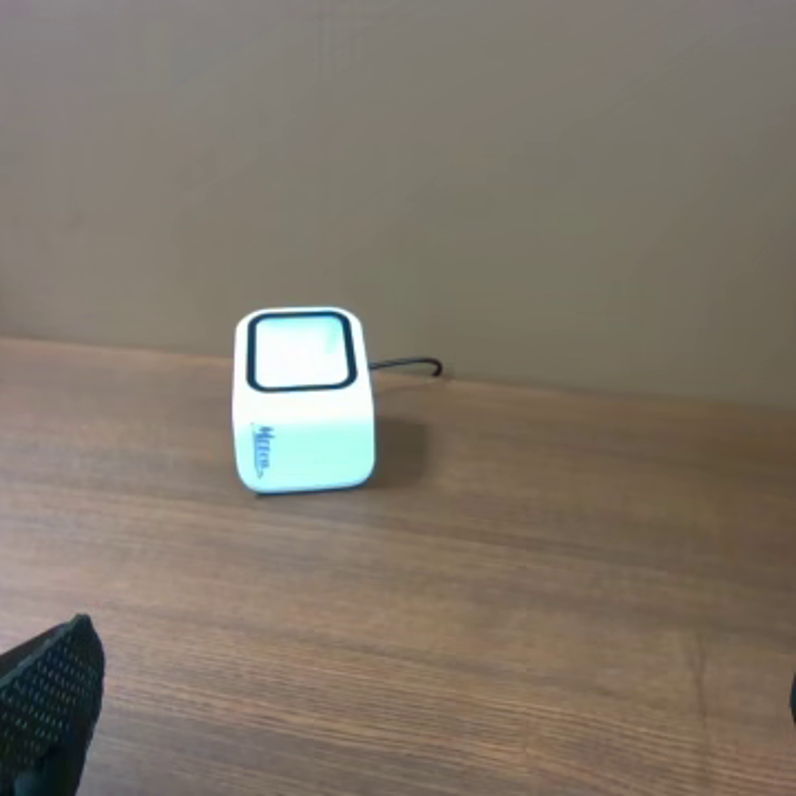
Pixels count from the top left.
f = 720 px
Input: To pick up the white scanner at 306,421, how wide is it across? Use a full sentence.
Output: The white scanner at 306,421 is roughly 88 millimeters across.
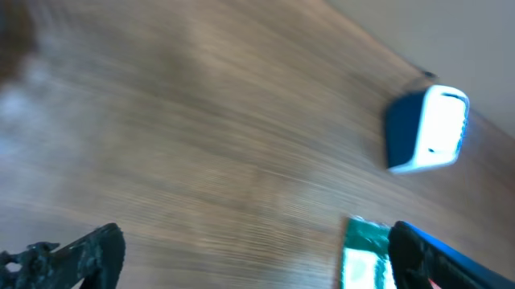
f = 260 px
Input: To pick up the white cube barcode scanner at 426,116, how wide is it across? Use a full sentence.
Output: The white cube barcode scanner at 426,116 is roughly 114 millimeters across.
